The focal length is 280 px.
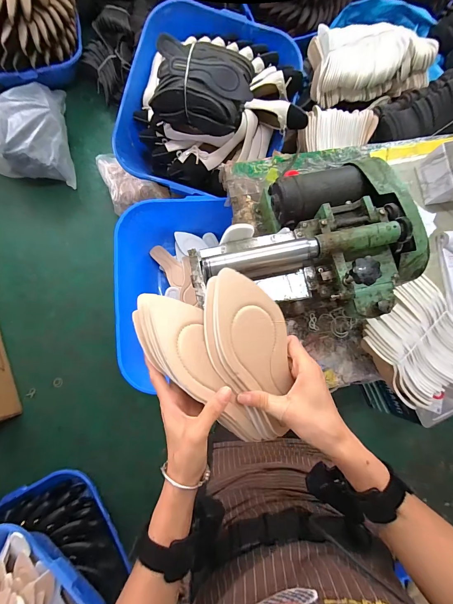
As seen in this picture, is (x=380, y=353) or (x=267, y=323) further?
(x=380, y=353)

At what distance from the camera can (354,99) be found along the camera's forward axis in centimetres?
103.7

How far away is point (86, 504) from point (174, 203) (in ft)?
3.795

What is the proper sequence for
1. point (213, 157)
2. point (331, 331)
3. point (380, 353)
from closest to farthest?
point (380, 353) → point (331, 331) → point (213, 157)

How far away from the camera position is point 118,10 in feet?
4.736

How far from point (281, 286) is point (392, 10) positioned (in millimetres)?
1633

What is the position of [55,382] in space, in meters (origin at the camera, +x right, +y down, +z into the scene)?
(-0.756, 0.357, 1.243)

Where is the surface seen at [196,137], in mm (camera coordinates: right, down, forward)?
(-96, -528, 901)

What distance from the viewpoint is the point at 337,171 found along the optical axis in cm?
53.0

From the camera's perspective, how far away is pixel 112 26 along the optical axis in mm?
1437

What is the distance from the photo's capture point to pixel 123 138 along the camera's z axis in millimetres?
934

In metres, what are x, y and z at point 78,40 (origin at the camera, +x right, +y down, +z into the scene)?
(-0.717, -1.267, 1.364)

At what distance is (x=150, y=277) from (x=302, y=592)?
2.823 ft

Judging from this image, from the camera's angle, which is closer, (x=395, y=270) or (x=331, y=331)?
(x=395, y=270)

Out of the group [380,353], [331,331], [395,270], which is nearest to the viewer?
[395,270]

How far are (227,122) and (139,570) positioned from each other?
0.892 meters

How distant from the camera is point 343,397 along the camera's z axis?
130.5 cm

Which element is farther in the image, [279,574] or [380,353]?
[380,353]

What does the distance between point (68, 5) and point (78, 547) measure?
2196 mm

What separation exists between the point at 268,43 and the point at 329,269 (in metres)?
0.922

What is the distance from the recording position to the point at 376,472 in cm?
28.2

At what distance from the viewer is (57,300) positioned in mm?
1308

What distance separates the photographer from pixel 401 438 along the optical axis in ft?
4.197
